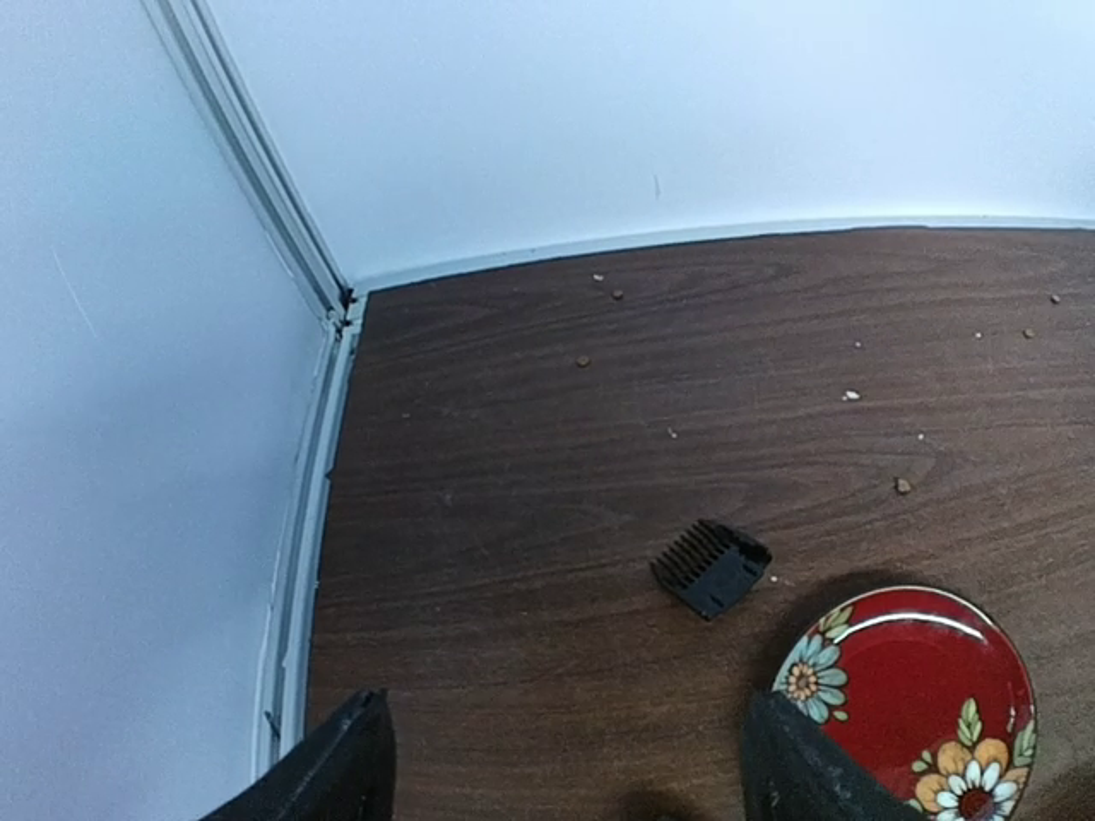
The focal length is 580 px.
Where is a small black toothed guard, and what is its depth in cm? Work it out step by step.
Position in the image: (710, 567)
Edges: (677, 600), (743, 534)
Apparent span = sqrt((743 - 677)^2 + (600 - 534)^2) = 93 px
Actual span ≈ 5.1 cm
Distance from the camera = focal length * actual span / apparent span = 580 * 5.1 / 93 = 31.8 cm
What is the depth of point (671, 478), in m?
0.34
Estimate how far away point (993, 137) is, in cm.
38.2
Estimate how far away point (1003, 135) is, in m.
0.38
